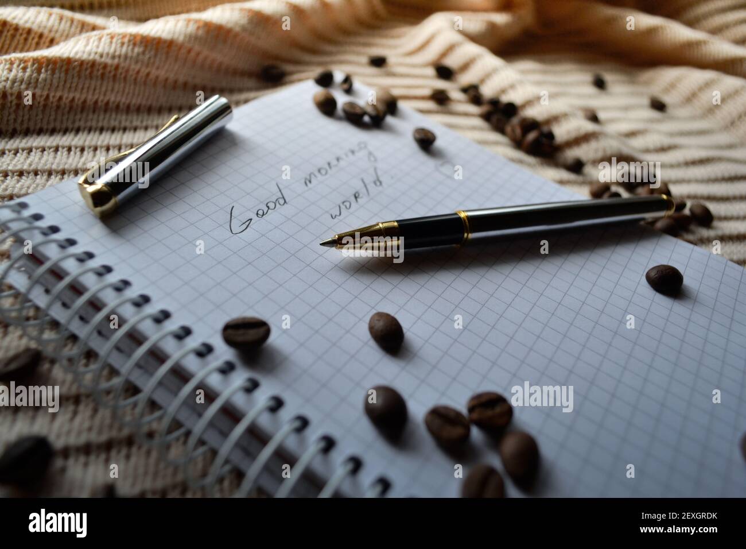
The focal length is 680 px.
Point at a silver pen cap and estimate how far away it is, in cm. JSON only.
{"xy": [151, 157], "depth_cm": 20.3}
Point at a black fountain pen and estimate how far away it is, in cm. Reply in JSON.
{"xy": [502, 221], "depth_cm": 20.7}
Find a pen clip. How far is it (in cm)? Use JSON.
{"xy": [102, 191], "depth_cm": 18.9}
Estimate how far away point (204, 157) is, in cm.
21.8
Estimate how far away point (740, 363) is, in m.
0.184
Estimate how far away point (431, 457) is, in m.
0.160
